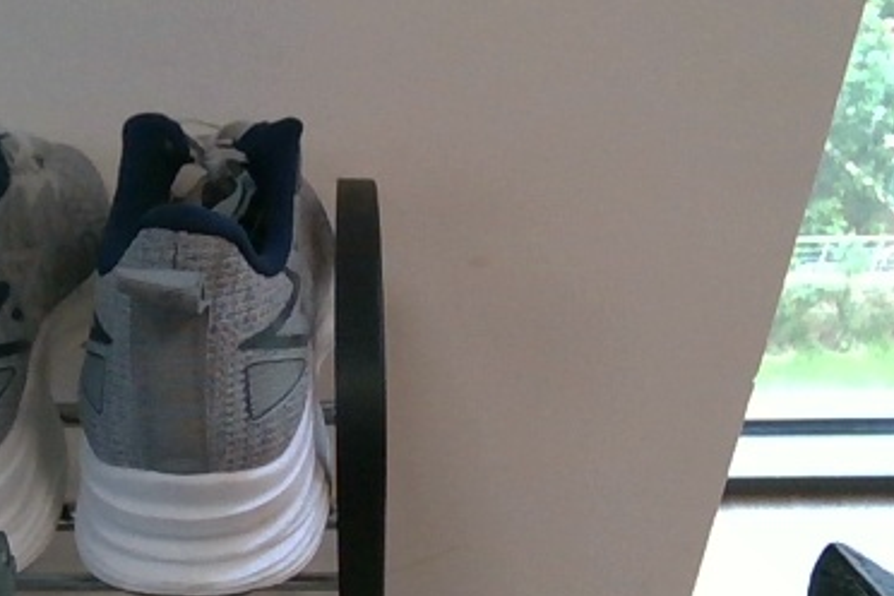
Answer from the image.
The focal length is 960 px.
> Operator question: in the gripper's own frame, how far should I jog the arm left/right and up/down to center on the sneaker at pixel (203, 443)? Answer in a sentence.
It's 4.8 centimeters to the left and 9.8 centimeters down.
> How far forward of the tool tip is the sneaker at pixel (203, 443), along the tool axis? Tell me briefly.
15.9 centimeters or so.
